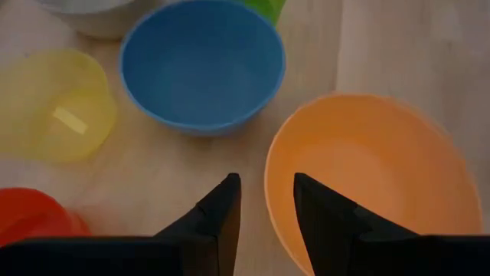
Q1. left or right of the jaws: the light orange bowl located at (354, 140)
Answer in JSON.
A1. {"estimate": "right"}

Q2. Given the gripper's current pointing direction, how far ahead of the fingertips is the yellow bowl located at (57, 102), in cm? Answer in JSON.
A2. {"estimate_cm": 18.0}

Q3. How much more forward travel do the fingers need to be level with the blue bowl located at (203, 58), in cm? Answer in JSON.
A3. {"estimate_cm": 20.4}

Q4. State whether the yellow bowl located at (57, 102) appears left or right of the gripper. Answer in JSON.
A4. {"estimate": "left"}

